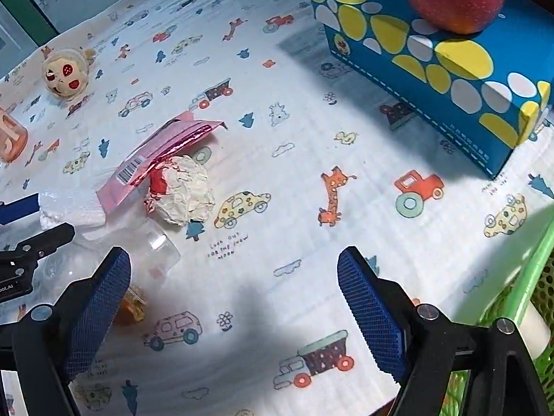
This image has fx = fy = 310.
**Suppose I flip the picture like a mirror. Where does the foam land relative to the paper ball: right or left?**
right

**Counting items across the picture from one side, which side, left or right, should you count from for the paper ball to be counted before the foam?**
right

